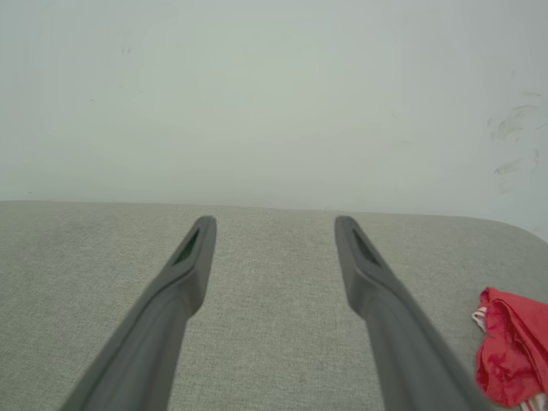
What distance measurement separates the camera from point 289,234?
42.6 cm

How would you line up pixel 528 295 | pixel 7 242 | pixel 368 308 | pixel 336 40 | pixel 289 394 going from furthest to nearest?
pixel 336 40
pixel 7 242
pixel 528 295
pixel 289 394
pixel 368 308

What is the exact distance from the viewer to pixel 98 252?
1.287ft

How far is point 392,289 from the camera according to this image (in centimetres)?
7.4

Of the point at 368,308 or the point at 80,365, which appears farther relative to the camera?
the point at 80,365

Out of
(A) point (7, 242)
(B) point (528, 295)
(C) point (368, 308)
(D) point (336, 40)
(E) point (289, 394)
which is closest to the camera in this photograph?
(C) point (368, 308)

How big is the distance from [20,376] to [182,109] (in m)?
0.51

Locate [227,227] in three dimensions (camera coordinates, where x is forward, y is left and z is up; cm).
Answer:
(44.4, 6.9, -3.2)

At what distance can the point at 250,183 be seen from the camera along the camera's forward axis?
0.68 metres

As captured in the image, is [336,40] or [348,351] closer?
[348,351]

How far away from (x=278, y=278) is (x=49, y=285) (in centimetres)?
26.5

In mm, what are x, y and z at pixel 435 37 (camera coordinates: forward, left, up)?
(508, -279, 290)

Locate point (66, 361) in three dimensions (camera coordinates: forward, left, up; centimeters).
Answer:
(25.3, 18.3, -13.8)

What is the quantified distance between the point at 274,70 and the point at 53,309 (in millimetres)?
504

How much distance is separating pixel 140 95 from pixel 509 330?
2.267 ft

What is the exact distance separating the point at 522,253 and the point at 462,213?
27.7cm

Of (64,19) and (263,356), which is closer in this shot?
(263,356)

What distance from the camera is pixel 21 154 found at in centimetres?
71.9

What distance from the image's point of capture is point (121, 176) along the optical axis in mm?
713

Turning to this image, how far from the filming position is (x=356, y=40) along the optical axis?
52.4 cm

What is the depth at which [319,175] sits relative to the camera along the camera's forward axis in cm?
65.3

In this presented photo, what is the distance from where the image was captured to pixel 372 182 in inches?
25.47

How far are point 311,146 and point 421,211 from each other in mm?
288
